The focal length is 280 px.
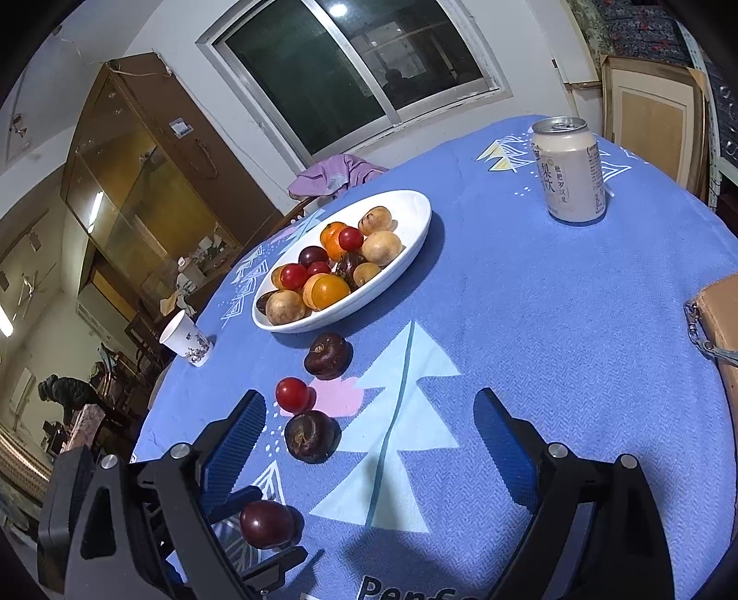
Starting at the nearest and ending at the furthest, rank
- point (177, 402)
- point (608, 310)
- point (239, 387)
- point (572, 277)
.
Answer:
point (608, 310) → point (572, 277) → point (239, 387) → point (177, 402)

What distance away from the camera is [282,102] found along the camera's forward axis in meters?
1.180

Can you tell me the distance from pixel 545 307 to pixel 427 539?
16.8cm

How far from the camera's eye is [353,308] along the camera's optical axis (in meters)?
0.253

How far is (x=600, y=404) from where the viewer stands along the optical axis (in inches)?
4.40

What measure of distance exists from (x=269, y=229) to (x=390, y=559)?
59.09 inches

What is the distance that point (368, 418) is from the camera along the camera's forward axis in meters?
0.195

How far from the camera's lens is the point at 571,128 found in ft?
0.489

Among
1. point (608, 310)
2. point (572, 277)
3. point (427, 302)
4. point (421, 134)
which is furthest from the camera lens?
point (421, 134)

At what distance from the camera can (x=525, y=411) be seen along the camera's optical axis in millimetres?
138

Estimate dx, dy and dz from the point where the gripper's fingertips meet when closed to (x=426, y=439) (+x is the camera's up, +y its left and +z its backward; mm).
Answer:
(-40, -33, -31)

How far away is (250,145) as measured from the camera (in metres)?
1.225

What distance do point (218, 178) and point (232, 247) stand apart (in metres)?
0.361

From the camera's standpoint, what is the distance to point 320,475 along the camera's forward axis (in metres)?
0.179

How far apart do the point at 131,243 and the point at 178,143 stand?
31.86 inches

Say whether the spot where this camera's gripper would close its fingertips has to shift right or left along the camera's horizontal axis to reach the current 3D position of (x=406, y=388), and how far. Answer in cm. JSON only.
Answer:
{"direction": "right", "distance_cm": 2.4}

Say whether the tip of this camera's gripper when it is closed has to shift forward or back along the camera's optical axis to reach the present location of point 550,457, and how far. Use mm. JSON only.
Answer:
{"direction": "back", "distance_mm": 66}

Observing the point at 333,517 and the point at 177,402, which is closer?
the point at 333,517

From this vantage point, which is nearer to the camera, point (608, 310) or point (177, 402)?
point (608, 310)

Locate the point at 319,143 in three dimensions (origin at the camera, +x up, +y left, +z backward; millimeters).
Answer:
(952, 287, -1360)

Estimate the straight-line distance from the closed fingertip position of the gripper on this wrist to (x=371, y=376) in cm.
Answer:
9.2

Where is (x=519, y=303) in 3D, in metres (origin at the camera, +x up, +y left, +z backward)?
(0.008, -0.110, -0.190)

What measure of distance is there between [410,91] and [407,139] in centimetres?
27.8

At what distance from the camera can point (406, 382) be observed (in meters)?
0.199

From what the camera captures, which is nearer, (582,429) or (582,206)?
(582,429)

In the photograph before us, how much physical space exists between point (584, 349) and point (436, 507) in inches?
5.03

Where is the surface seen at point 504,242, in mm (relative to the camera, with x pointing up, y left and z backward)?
(69, -126, -241)
